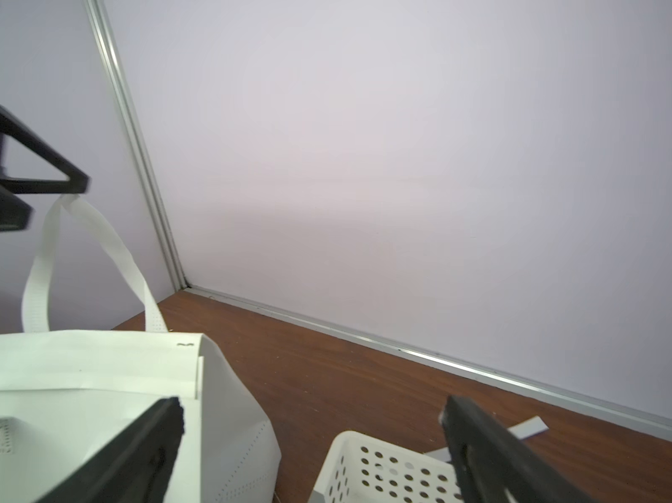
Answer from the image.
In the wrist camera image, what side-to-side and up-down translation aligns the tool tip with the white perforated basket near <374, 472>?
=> Right 2.9 inches, then down 8.9 inches.
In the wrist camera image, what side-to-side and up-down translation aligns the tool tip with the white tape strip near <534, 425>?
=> Right 11.9 inches, then down 10.4 inches.
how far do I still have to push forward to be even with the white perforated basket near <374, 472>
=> 4.1 inches.
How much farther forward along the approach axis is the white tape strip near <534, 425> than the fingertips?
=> 7.0 inches.
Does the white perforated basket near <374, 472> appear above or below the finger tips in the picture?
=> Below.
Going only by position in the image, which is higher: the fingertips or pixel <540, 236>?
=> Pixel <540, 236>.
